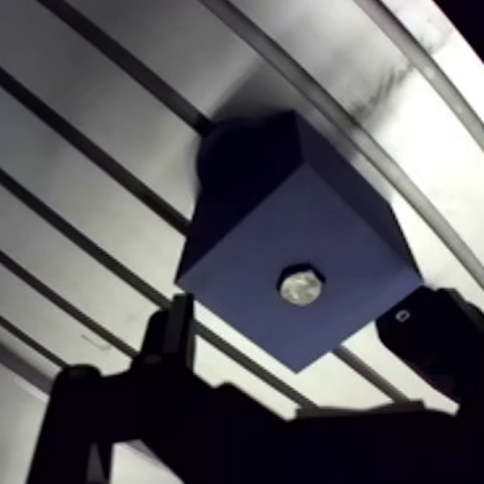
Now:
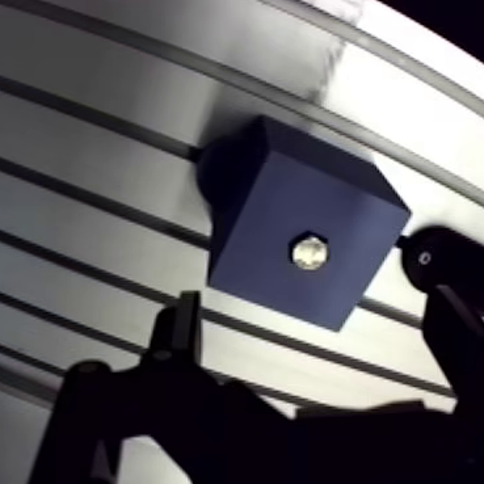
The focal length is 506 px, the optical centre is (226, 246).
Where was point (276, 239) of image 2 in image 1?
[270, 259]
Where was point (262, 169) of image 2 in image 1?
[287, 181]
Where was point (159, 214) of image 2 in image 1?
[140, 176]
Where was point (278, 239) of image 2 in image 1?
[273, 260]
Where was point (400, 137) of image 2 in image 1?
[428, 185]
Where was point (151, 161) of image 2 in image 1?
[153, 117]
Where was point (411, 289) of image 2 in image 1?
[375, 338]
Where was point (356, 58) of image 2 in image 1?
[418, 89]
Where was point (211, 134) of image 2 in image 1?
[230, 111]
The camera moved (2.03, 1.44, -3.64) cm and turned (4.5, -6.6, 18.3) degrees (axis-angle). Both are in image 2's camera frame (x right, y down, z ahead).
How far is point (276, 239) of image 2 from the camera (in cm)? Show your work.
Match in image 1: (270, 259)
Lens distortion: small
Without the rotation = (270, 259) rotated by (-4.5, 6.6, -18.3) degrees = (337, 275)
Disparity in x = 337 - 276 = 61 px
Pixels from centre = 337 - 226 = 111 px
Depth = (focal length * move right - pixels from centre * move ahead) / disparity = (506 * 2.03 - 111 * (-3.64)) / 61 = (1027.18 - (-404.04)) / 61 = 1431.22 / 61 = 23.5 cm
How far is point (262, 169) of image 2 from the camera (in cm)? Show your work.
Match in image 1: (287, 181)
Lens distortion: small
Without the rotation = (287, 181) rotated by (-4.5, 6.6, -18.3) degrees = (328, 194)
Disparity in x = 328 - 262 = 66 px
Pixels from centre = 328 - 226 = 102 px
Depth = (focal length * move right - pixels from centre * move ahead) / disparity = (506 * 2.03 - 102 * (-3.64)) / 66 = (1027.18 - (-371.28)) / 66 = 1398.46 / 66 = 21.2 cm
